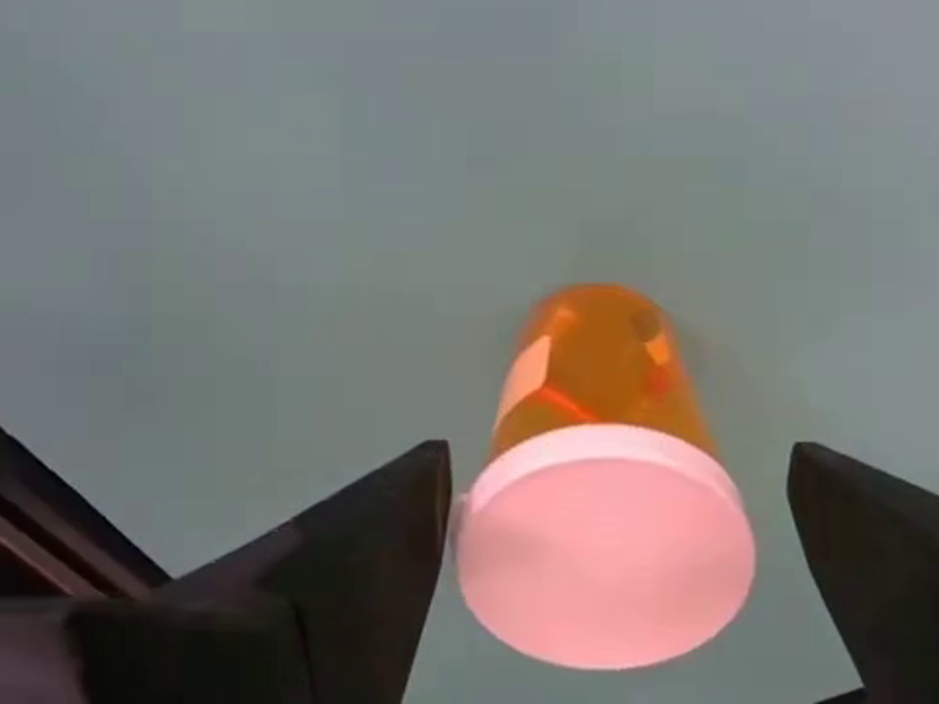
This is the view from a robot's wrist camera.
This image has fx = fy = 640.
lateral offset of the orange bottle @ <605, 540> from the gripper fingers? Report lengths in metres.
left by 0.004 meters
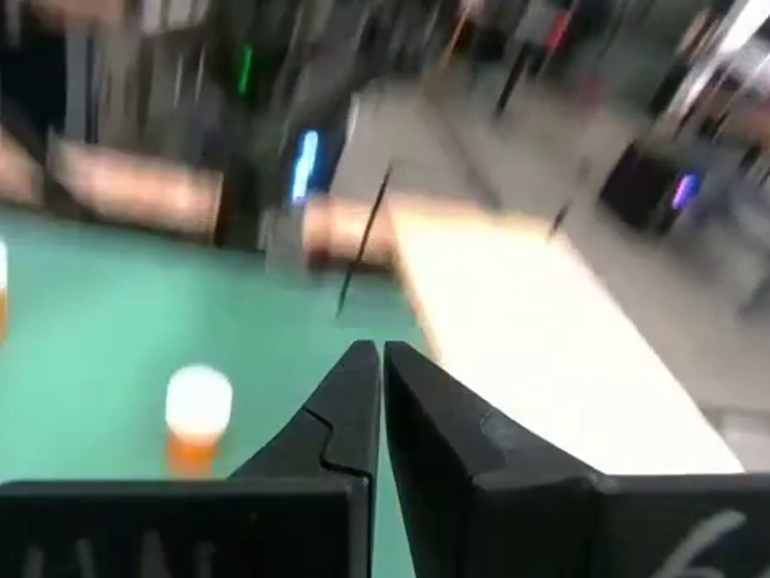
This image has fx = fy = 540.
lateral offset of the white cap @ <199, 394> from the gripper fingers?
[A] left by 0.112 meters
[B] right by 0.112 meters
A
